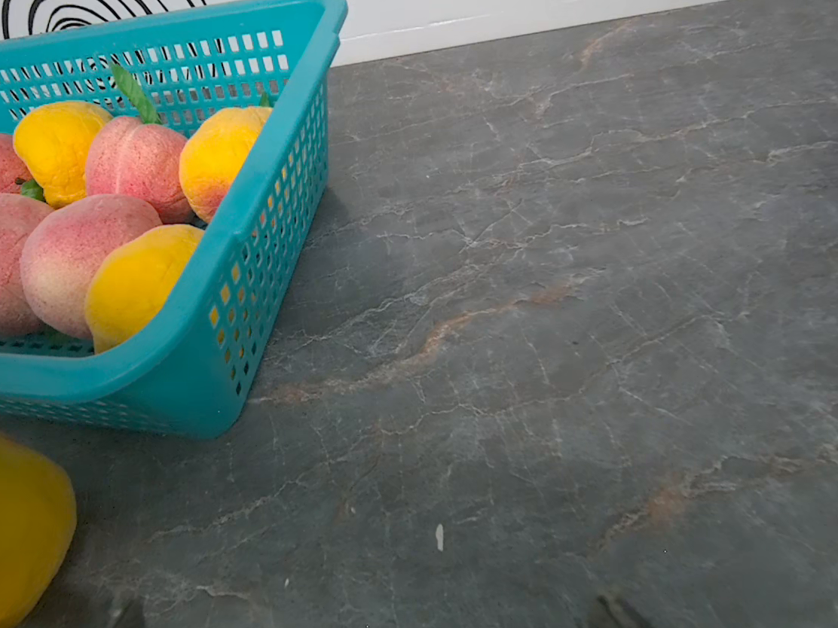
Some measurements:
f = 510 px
### Which would a vertical shutter slit moving right-to-left across the frame expose last, the yellow toy peach located at column 217, row 149 or the pink-red fuzzy toy peach located at column 76, row 236?
the pink-red fuzzy toy peach

### Does the pink peach located at column 132, row 164 come after or before the image centre in a right-to-left scan?
after

### Suppose the robot wants the pink-red fuzzy toy peach located at column 76, row 236 dead centre in its view. Should it rotate the camera right or left?
left

### To make more packing room between the gripper and the yellow toy peach located at column 217, row 149, which direction should the yellow toy peach located at column 217, row 149 be pushed, as seen from the camera, right or left?
left

